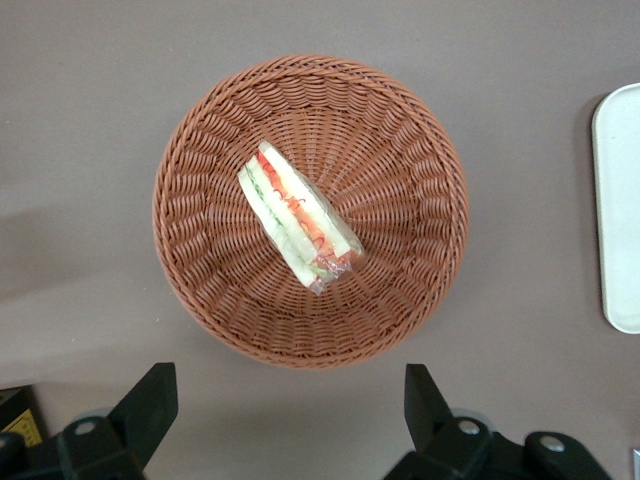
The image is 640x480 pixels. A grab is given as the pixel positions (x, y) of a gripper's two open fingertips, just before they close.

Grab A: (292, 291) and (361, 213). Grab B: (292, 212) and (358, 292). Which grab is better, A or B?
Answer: A

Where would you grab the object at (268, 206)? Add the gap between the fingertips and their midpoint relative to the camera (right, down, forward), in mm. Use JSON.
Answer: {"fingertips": [[269, 269], [344, 192]], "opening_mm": 88, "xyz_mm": [-14, -11, 312]}

